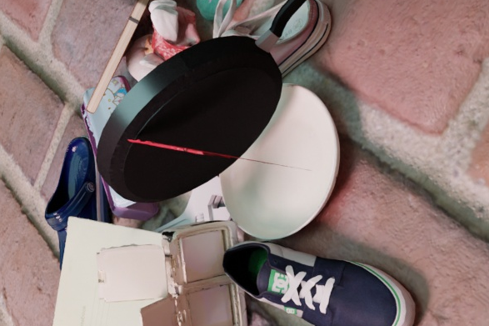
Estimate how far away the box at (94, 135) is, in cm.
110.5
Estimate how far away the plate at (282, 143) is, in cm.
89.8
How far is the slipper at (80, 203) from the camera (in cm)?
119.3
